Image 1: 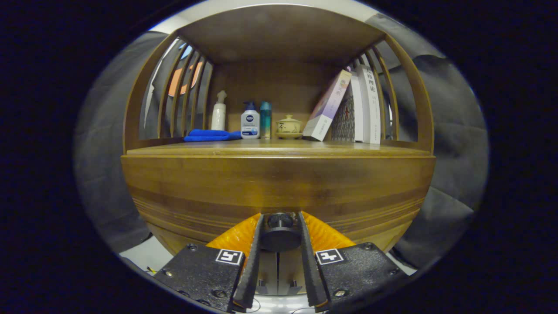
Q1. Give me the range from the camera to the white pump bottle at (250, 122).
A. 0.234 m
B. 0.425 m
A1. B.

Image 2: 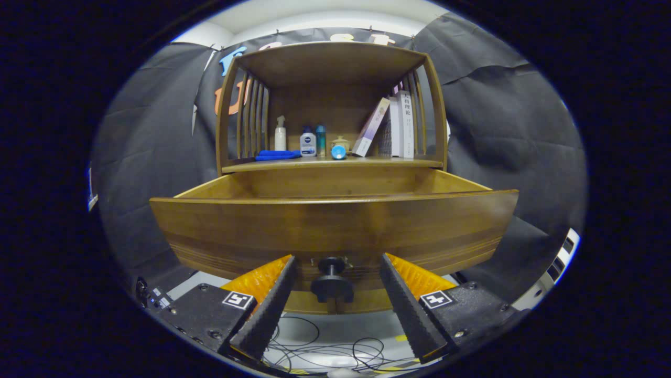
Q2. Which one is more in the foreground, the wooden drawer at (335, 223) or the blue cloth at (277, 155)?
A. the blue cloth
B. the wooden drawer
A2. B.

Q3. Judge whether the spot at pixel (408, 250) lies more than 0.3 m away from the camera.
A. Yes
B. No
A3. B.

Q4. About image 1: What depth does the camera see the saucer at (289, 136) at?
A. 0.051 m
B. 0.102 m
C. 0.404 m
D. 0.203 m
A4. C.

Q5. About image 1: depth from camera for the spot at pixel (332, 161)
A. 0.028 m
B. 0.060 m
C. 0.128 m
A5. C.

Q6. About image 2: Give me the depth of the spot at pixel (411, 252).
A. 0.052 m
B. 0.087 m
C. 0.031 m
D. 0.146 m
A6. D.

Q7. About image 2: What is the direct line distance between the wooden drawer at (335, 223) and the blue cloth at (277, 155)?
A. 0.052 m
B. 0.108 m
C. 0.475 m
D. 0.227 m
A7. C.

